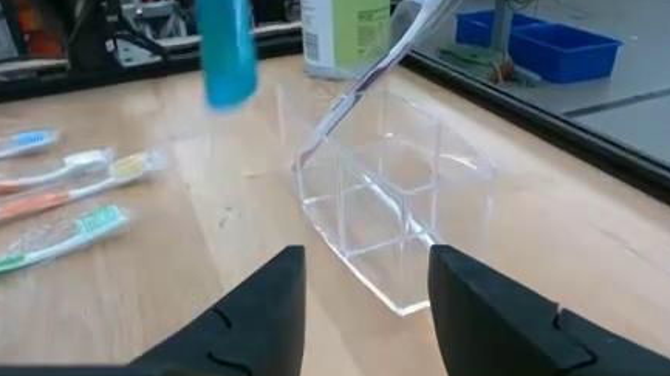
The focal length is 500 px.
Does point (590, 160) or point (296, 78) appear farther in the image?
point (296, 78)

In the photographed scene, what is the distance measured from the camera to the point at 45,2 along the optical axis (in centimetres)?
27.3

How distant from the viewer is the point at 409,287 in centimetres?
29.2

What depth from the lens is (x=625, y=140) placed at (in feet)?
7.353

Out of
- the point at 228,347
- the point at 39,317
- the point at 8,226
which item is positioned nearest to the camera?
the point at 228,347

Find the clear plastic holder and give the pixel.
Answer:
(393, 200)

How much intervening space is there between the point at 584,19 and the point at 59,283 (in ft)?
14.432

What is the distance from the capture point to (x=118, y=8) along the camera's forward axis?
59.3 centimetres

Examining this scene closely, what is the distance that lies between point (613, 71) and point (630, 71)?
0.101 m

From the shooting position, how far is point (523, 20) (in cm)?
314.5

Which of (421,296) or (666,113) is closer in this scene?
(421,296)

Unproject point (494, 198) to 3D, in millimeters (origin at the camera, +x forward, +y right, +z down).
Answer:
(369, 116, 8)

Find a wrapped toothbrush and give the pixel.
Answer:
[396,23]

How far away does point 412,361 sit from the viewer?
0.247 metres

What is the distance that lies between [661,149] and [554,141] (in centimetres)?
209.3

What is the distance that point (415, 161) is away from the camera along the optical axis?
1.382 ft

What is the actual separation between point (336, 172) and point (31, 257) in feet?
0.737

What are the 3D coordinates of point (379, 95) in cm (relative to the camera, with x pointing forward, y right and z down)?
(55.8, 4.9, -10.3)

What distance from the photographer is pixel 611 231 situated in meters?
0.334
